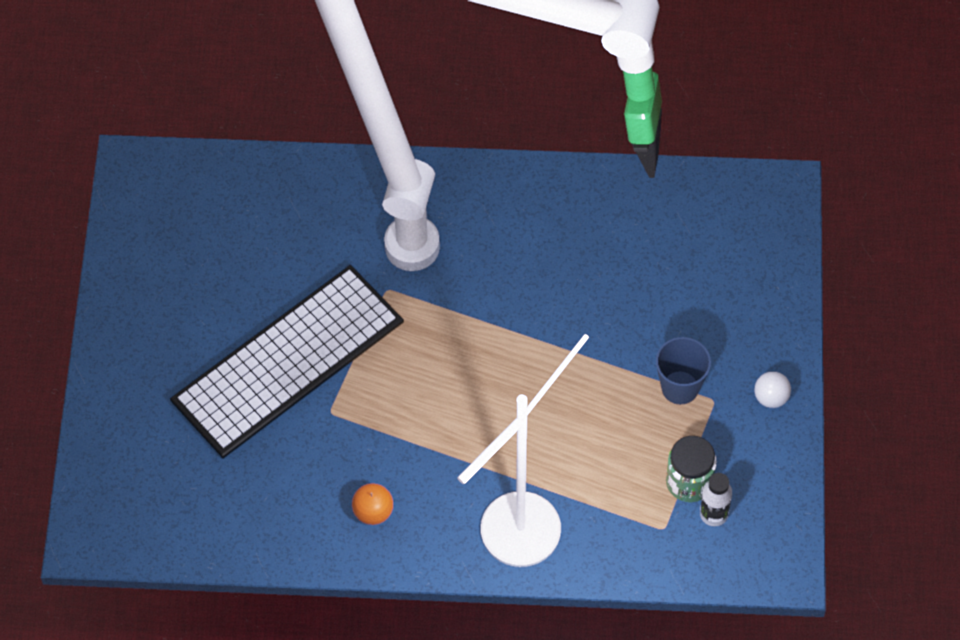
Of the bottle at (716,500) and the spot at pixel (509,608), the camera is farther from the spot at pixel (509,608).
The image puts the cup at (682,369) at a depth of 4.30 meters.
The z-distance from the camera to the ball at (772,389) is 4.24 meters.
The Euclidean distance from the bottle at (716,500) to the ball at (772,389) measures 0.22 meters.
Relative to the camera, the keyboard at (286,361) sits at a depth of 4.31 meters.
